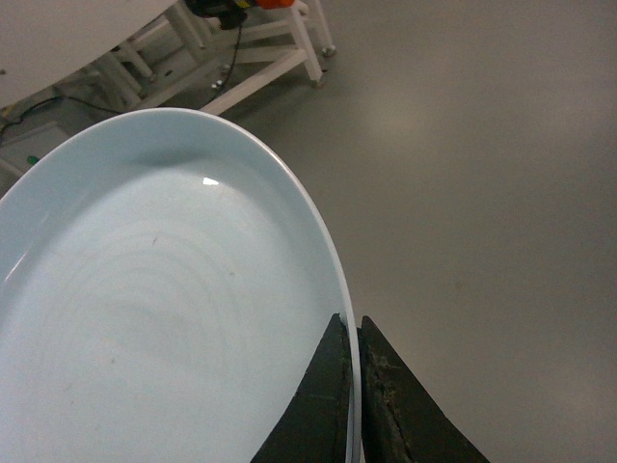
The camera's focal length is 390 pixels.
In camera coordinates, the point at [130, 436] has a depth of 4.8 in.
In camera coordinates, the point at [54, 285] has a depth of 6.2 in.
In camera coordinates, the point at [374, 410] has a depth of 2.9 in.
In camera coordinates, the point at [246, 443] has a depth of 4.1 in.
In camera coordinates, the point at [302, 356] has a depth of 4.2 in.
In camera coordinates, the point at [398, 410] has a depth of 2.7 in.
